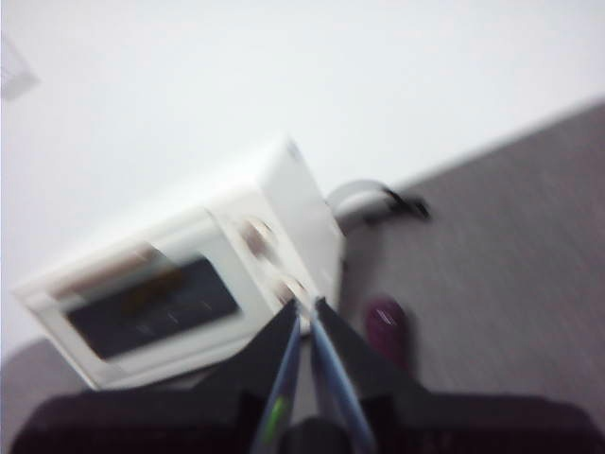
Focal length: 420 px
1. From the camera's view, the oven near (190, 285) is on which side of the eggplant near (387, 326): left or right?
left
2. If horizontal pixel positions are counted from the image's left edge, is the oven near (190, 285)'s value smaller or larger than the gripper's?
smaller
